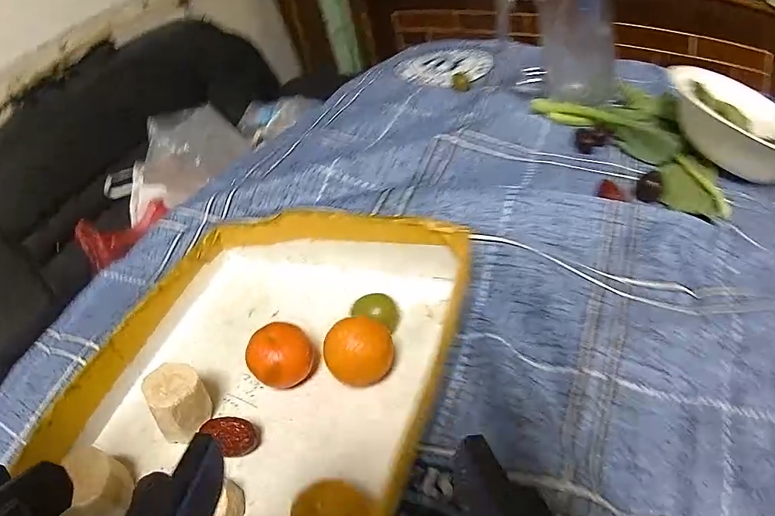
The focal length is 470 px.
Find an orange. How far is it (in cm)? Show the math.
Pixel: (358, 348)
Endpoints: (323, 351), (394, 351)
Apparent size = 394 - 323 = 71 px
Actual size ≈ 3.5 cm
Distance = focal length × actual size / apparent size = 470 × 3.5 / 71 = 23.2 cm
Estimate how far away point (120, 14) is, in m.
1.045
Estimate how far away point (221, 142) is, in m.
0.748
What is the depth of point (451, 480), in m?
0.189
